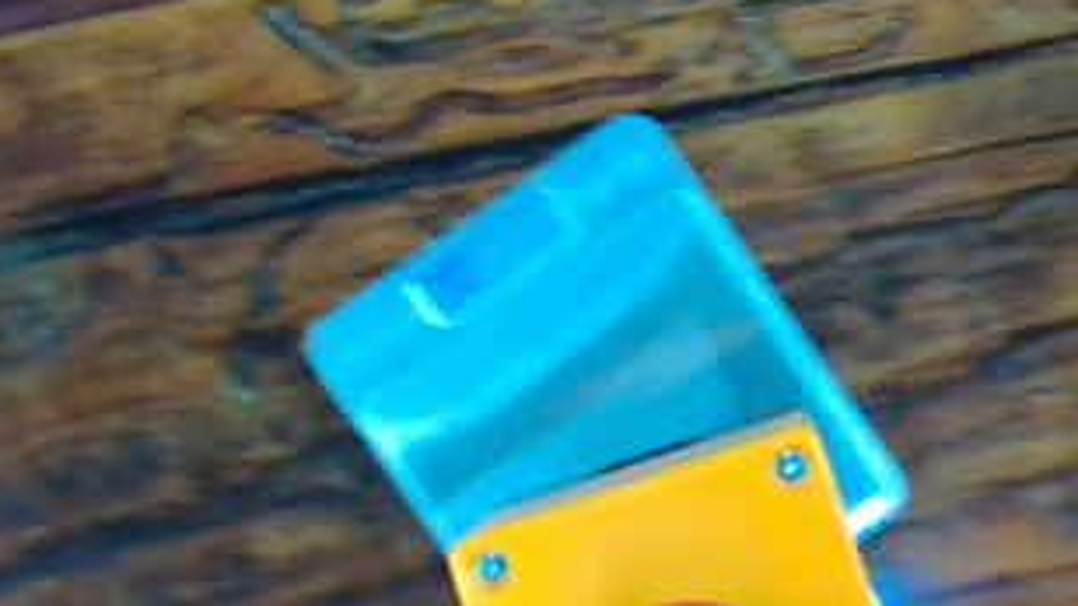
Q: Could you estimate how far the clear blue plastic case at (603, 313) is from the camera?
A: Maybe 408 millimeters.
